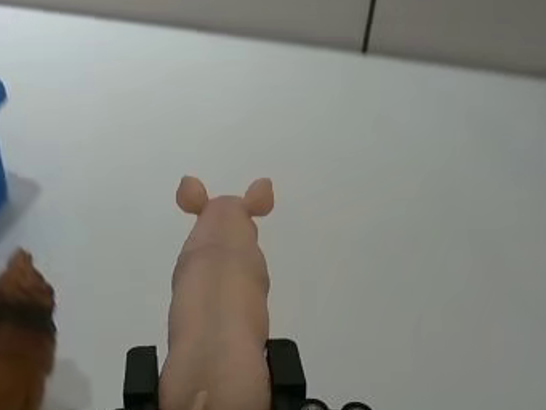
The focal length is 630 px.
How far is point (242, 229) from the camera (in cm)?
18.8
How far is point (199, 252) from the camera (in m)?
0.18
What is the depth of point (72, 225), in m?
0.35
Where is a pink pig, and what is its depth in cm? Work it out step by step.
Position in the image: (213, 388)
Edge pixels: (169, 334), (268, 335)
Size in pixels = √((268 - 169)² + (335 - 334)²) = 99 px
Actual size ≈ 2.6 cm
Depth = focal length × actual size / size in pixels = 630 × 2.6 / 99 = 16.5 cm
